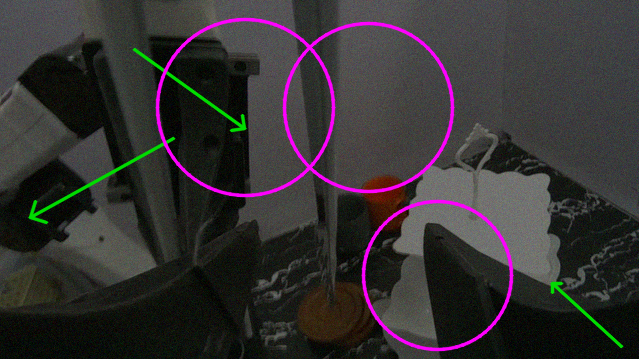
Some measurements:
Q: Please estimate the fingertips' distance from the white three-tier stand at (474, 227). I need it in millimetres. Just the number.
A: 283
